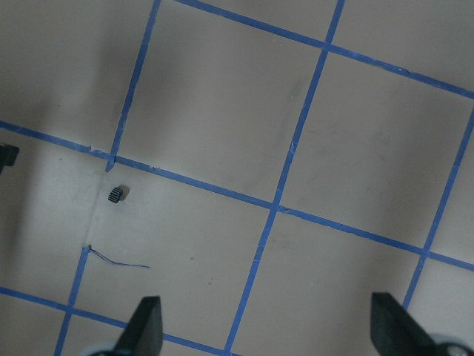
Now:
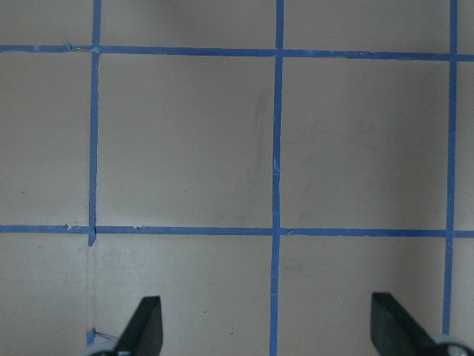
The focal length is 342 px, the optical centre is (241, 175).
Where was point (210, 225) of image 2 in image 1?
[218, 184]
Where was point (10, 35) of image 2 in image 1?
out of view
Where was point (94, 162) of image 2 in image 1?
[130, 97]
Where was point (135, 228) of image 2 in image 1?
[151, 167]
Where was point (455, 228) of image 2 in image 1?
[431, 250]
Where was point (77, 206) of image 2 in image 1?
[104, 133]
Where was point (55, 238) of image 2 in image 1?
[76, 155]
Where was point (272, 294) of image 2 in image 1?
[255, 260]
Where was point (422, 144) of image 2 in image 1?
[427, 167]
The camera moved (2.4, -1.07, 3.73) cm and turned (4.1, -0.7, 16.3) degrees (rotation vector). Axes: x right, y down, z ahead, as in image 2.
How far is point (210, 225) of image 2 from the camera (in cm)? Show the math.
Same point in image 1: (218, 184)
Lens distortion: small
Corrected for the turn = (218, 184) rotated by (-4.1, 0.7, -16.3) degrees = (229, 214)
Shift in x = 229 - 210 = 19 px
Pixels from centre = 229 - 241 = -12 px
Depth = (focal length * move right - pixels from centre * move ahead) / shift = (342 * 2.4 - (-12) * 3.73) / 19 = (820.8 - (-44.76)) / 19 = 865.56 / 19 = 45.6 cm
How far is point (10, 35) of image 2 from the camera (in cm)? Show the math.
Same point in image 1: out of view, so can't triangulate
Depth ≈ 45.0 cm
